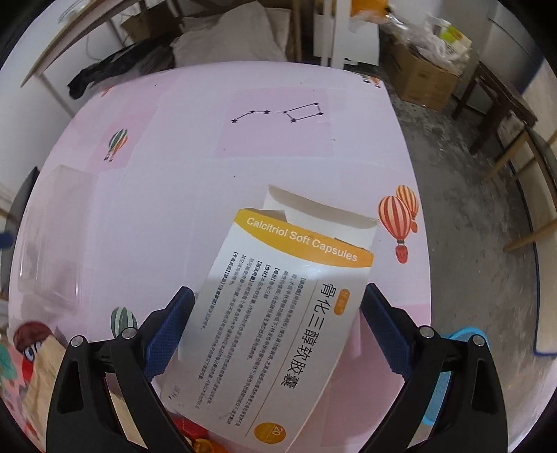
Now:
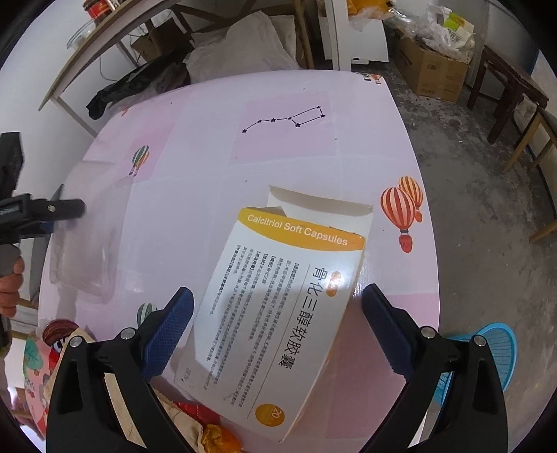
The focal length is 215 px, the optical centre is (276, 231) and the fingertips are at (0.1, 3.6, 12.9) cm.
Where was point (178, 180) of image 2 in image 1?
[157, 170]
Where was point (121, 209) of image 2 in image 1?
[94, 200]
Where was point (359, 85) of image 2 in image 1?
[358, 87]
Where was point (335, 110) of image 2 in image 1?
[334, 109]
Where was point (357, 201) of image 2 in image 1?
[361, 213]
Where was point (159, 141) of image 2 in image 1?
[139, 125]
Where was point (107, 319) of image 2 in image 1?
[80, 324]
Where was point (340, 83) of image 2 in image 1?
[339, 81]
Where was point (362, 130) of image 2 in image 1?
[360, 134]
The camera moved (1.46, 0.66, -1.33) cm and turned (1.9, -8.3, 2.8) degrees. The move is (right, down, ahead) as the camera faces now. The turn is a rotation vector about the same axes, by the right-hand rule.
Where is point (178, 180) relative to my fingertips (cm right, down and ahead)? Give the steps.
Match in image 1: (157, 170)
Lens distortion: too large to triangulate
Depth ≈ 19.1 cm
Right of the camera ≈ -9.6 cm
Down from the camera ≈ -4.9 cm
Offset = (right, down, depth) - fingertips = (-9.6, -4.9, 19.1) - (0.1, 3.6, 12.9) = (-9.7, -8.5, 6.2) cm
If I closed now, would that point be between the fingertips? no
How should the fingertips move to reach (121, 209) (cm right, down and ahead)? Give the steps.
Match in image 1: (94, 200)
Lens distortion: too large to triangulate
Depth ≈ 20.3 cm
Right of the camera ≈ -18.1 cm
Down from the camera ≈ -2.5 cm
Offset = (right, down, depth) - fingertips = (-18.1, -2.5, 20.3) - (0.1, 3.6, 12.9) = (-18.2, -6.1, 7.4) cm
If I closed now, would that point be between the fingertips? no
